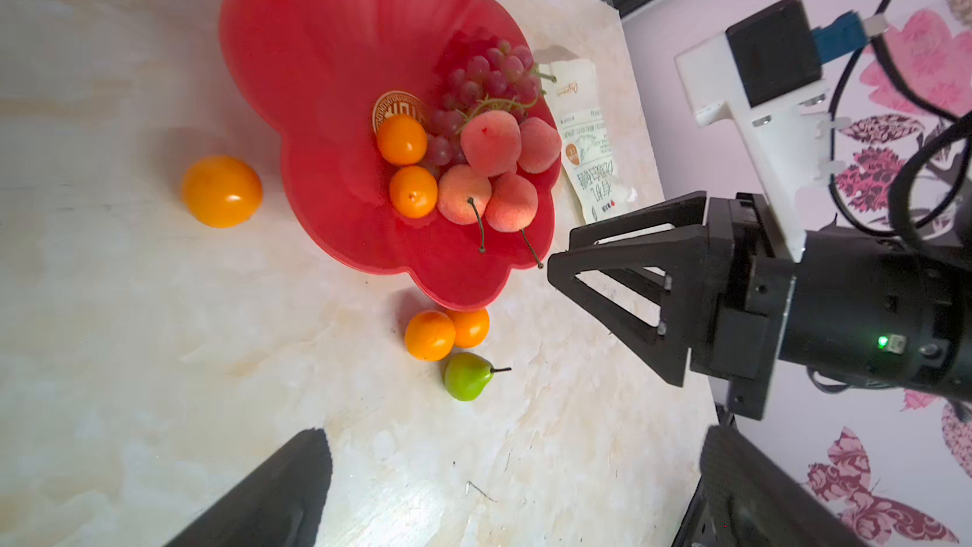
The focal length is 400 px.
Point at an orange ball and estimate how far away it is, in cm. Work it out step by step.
Position in the image: (430, 334)
Edges: (405, 336), (455, 336)
Size in pixels = 455 - 405 = 50 px
Real size ≈ 3.2 cm
Depth = focal length * real size / size in pixels = 400 * 3.2 / 50 = 25.6 cm
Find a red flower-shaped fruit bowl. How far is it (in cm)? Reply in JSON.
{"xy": [351, 22], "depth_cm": 27.1}
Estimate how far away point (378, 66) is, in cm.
29.1
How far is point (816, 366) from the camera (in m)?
0.169
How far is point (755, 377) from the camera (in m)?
0.151
